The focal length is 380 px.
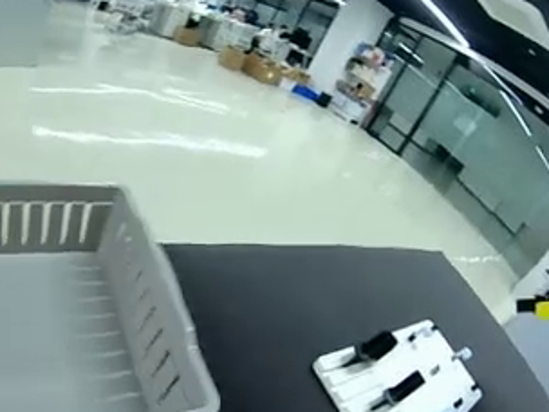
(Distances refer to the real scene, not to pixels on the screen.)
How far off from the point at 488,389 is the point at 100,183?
63.5cm

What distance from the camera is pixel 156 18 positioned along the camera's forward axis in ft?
19.651

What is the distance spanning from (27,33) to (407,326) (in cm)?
388.5

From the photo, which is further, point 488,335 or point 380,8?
point 380,8

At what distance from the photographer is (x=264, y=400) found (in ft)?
1.007

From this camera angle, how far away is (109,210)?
355mm

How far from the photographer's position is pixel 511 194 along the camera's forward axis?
429.1 cm

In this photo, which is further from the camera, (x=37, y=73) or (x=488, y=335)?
(x=37, y=73)

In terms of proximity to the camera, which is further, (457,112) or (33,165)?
(457,112)

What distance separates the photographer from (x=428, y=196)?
14.866ft

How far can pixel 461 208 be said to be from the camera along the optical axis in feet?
15.886

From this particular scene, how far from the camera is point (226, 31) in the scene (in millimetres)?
6295

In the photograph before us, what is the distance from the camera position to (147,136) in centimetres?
258.7

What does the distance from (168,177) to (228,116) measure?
1.713 m

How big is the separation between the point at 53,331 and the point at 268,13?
7.111 m

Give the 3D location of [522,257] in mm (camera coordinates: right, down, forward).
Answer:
(3109, 421, 3998)

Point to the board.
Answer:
(401, 376)

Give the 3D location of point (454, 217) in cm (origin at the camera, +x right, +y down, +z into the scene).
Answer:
(219.1, 3.5, 430.3)
